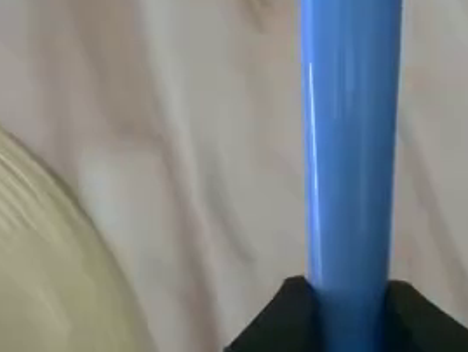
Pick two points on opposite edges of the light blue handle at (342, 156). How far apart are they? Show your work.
Actual size ~ 1.4 cm
Edges: (307, 156), (392, 156)
Size in pixels = 392 - 307 = 85 px
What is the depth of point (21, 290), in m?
0.264
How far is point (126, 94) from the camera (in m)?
0.283
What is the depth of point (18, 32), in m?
0.303
